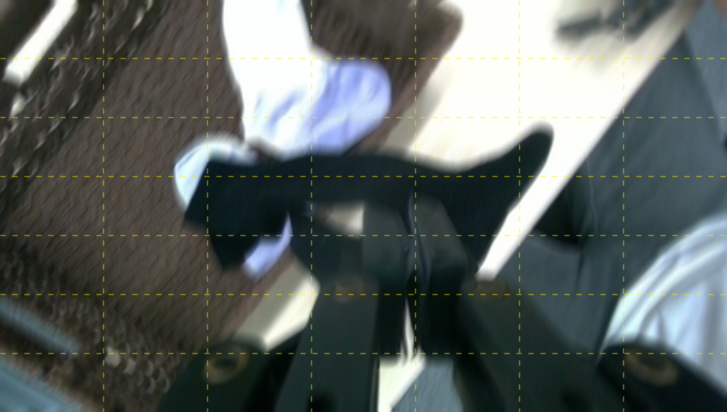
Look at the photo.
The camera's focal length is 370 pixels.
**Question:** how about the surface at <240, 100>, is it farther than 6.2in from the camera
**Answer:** Yes

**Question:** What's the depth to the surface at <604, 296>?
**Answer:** Roughly 19.5in

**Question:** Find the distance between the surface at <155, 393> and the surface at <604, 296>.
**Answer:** Roughly 20.9in

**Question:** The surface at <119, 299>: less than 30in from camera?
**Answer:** Yes

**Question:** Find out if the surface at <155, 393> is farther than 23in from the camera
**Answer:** No

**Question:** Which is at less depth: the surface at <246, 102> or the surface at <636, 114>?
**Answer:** The surface at <246, 102>

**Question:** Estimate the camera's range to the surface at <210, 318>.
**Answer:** Roughly 14.8in

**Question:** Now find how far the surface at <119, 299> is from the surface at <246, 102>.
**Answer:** Roughly 9.2in

